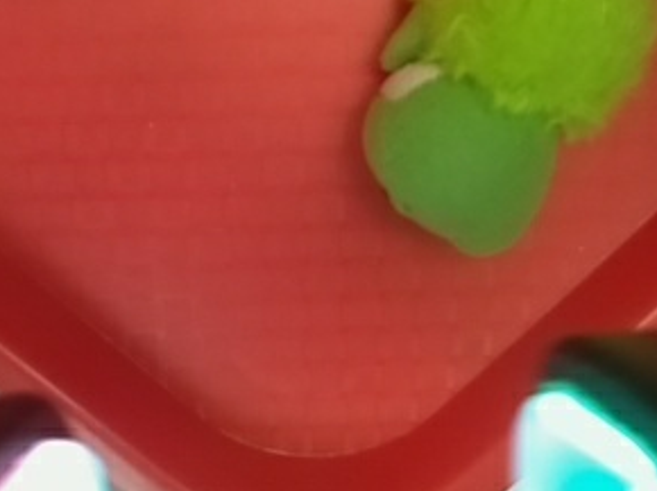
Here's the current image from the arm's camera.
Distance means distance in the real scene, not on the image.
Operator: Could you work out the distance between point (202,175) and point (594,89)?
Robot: Roughly 0.081 m
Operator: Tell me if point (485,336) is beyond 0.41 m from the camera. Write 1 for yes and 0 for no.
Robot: 0
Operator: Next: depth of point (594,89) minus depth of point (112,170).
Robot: Roughly -0.036 m
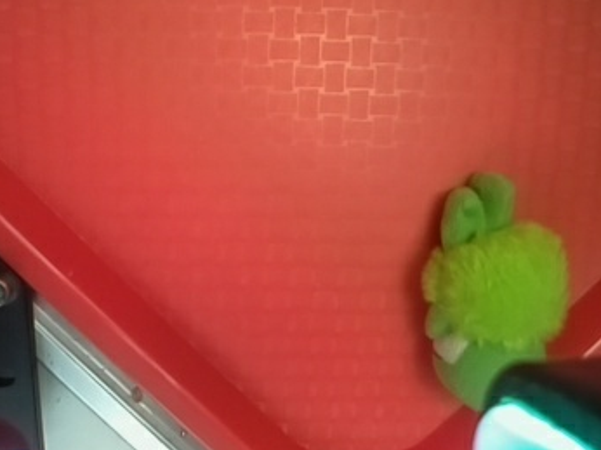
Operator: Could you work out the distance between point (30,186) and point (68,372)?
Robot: Roughly 0.064 m
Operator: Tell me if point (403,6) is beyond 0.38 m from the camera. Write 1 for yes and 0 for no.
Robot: 0
